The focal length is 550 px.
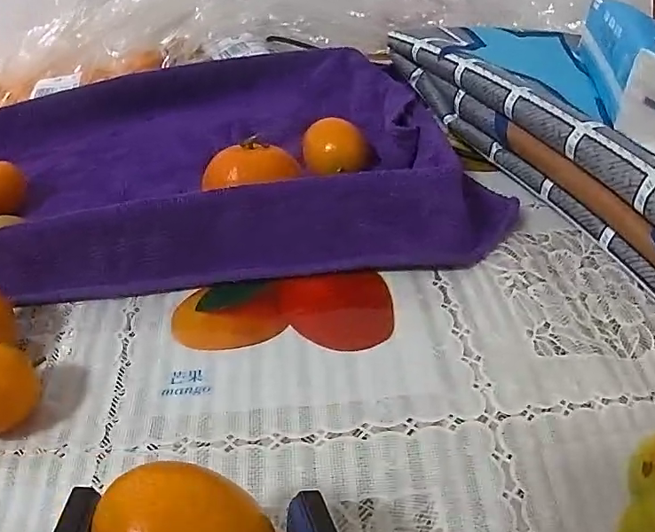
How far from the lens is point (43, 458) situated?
14.9cm

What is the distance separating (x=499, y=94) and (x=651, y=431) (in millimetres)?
179

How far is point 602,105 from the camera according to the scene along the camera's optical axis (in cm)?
31.1

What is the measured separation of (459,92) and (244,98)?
151 millimetres

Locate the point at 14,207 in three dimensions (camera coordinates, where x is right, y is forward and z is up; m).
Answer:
(-0.171, 0.269, 0.039)

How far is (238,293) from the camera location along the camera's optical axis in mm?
213

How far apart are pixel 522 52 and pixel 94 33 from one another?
36.0 centimetres

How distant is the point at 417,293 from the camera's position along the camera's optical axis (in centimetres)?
21.1

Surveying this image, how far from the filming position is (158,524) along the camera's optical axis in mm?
87

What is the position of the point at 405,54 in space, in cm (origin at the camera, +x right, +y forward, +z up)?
(5.6, 33.7, 13.8)

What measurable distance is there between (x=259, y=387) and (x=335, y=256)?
0.07 metres

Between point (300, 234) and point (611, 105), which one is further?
point (611, 105)

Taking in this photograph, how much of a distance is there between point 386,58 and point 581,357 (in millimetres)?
272

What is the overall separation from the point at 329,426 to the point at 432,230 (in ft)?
0.31

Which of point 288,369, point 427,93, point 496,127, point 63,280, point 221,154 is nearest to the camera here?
point 288,369

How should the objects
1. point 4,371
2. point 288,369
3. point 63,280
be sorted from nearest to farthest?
point 4,371, point 288,369, point 63,280

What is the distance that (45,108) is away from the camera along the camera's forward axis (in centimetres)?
35.8

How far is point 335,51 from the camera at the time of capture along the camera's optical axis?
0.37m

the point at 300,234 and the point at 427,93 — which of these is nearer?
the point at 300,234

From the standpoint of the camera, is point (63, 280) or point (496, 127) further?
point (496, 127)

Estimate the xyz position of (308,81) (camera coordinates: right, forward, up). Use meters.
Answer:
(-0.008, 0.368, 0.129)

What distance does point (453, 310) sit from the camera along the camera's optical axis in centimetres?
20.2

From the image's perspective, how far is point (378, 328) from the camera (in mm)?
195
